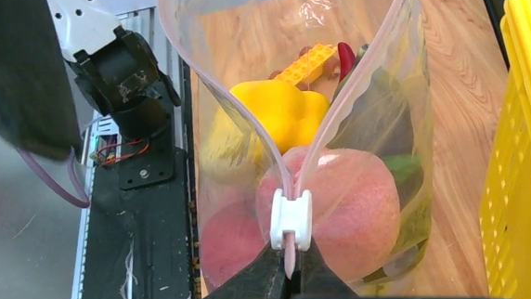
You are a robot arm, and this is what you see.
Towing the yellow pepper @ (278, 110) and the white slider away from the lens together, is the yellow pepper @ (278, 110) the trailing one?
No
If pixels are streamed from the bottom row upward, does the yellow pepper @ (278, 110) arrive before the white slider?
No
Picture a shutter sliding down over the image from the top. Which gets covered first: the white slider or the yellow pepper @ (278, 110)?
The yellow pepper
